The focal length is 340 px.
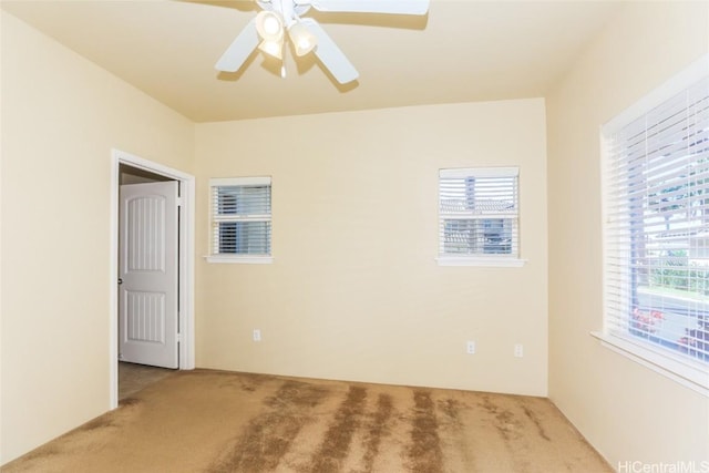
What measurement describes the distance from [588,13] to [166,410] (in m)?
3.93

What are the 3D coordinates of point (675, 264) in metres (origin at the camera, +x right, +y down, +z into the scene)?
(1.48, 0.13, 1.56)

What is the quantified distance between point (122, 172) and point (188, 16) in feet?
10.2

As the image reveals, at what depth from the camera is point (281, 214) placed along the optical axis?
135 inches

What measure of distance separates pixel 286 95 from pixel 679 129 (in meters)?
2.63

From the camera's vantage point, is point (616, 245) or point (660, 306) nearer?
point (660, 306)

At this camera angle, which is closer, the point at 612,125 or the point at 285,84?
the point at 612,125

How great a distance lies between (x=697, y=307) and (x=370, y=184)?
2.38m

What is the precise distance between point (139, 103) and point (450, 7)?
8.55 feet

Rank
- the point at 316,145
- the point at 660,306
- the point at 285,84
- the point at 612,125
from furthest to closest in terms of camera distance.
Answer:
the point at 316,145, the point at 285,84, the point at 612,125, the point at 660,306

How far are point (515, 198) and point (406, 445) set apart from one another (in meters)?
2.22

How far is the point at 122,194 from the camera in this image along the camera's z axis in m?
3.80

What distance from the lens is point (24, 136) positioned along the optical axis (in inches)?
80.7

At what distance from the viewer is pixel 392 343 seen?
318 centimetres

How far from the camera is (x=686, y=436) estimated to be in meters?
1.43

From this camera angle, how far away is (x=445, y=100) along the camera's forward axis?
9.98ft

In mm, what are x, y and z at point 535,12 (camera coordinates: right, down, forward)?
(1028, -1270, 1910)

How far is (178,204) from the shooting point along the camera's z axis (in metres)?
3.54

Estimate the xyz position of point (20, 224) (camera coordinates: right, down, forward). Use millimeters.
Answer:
(-2002, -73, 2018)

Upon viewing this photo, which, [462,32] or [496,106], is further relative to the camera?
[496,106]

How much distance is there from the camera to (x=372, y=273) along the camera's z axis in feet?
10.6

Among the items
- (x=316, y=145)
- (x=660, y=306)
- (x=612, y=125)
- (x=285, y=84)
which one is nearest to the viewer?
(x=660, y=306)

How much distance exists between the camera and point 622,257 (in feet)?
6.38
